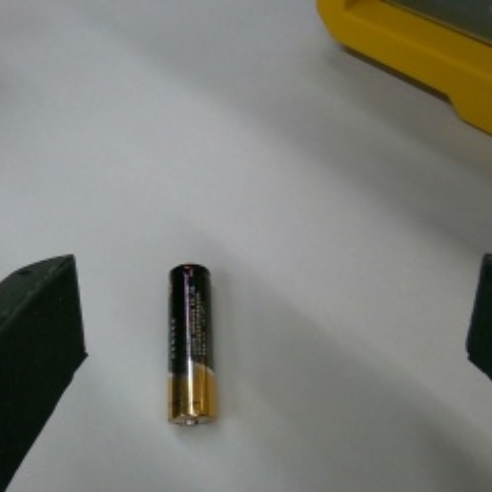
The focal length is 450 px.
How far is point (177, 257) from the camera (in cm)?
16.3
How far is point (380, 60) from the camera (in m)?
0.188
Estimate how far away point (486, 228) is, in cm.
15.5
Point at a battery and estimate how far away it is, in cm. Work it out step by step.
Location: (189, 343)
Edge pixels: (192, 265), (192, 423)
Apparent size = 423 - 265 = 158 px
Actual size ~ 4.8 cm
Depth = focal length * actual size / apparent size = 450 * 4.8 / 158 = 13.7 cm
